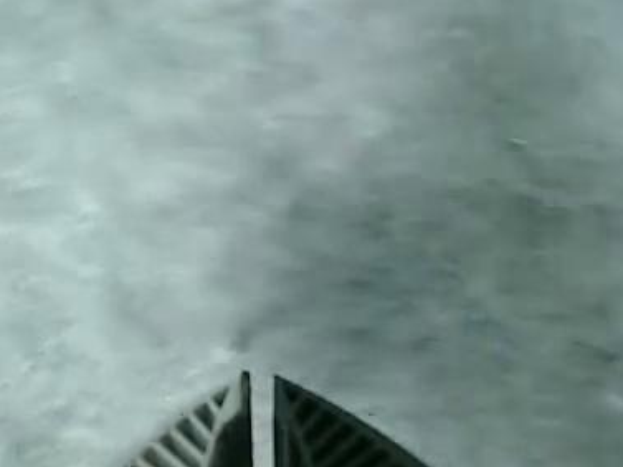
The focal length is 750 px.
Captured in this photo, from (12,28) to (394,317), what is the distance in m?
0.09

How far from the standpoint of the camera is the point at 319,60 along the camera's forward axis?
0.13 meters

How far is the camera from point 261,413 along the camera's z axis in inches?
5.19

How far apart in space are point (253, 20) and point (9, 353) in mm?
74

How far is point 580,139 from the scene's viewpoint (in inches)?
5.03

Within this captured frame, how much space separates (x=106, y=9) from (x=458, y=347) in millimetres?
86

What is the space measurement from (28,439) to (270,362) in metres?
0.05

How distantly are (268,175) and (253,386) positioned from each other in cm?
3.8

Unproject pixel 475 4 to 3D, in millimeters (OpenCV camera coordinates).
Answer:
(28, -39, 130)

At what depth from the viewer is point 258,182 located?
0.437ft

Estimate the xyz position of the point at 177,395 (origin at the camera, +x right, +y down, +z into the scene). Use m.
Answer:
(-0.024, 0.029, 0.133)

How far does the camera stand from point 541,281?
0.418 feet

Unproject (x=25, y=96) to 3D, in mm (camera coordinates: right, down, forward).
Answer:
(-52, -25, 139)

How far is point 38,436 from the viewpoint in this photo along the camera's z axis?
0.14 meters

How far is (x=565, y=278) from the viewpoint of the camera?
0.13 metres

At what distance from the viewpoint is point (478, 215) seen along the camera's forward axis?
12.9 centimetres

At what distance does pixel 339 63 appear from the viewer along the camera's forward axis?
0.13m
